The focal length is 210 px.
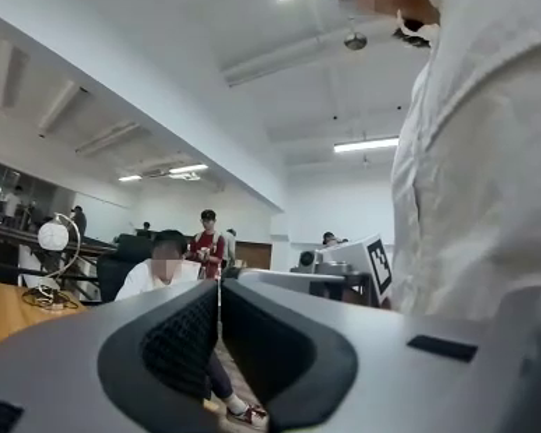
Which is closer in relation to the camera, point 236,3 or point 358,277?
point 358,277

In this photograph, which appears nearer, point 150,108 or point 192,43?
point 150,108

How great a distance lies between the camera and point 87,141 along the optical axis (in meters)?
4.118

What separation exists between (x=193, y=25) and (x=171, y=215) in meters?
4.876

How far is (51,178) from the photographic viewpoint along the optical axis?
356.3 centimetres

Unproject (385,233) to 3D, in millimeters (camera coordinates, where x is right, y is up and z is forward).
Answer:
(2223, -377, 4113)

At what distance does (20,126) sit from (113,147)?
2.679 m

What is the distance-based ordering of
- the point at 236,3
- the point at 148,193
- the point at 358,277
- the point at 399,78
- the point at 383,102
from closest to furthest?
the point at 358,277
the point at 236,3
the point at 399,78
the point at 383,102
the point at 148,193

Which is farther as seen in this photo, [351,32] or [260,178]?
[260,178]

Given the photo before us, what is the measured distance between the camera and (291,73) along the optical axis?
2.540 m

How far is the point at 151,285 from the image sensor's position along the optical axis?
98.9 centimetres

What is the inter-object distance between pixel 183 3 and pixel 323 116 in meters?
2.713

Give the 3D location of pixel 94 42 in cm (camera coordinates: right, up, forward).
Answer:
(-124.9, 128.8, 87.5)

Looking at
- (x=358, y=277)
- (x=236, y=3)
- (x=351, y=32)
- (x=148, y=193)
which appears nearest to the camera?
(x=358, y=277)

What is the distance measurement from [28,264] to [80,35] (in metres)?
4.704

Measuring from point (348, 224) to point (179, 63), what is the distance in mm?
4047

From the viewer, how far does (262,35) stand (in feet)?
6.654

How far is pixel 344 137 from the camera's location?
3.971 meters

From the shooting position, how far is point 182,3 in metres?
1.480

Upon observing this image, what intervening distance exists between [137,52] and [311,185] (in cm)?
411.1

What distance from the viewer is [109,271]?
3.218 feet

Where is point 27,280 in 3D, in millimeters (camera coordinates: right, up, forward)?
(-4471, -1523, 2386)

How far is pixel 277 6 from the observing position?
1.662 meters
